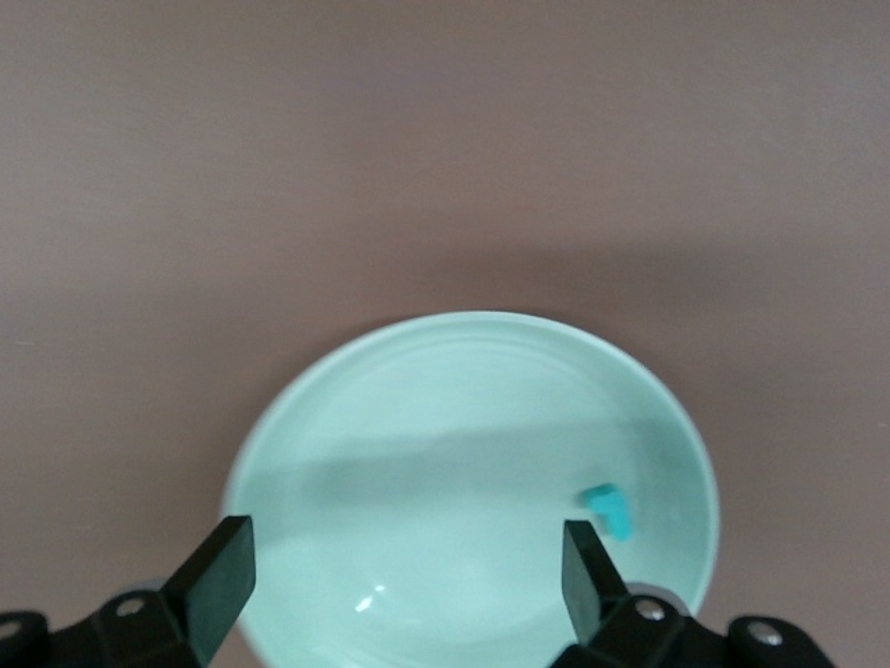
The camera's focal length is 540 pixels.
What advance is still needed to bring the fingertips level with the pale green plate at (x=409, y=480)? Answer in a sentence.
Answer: To be level with the pale green plate, the gripper must still advance 2.7in.
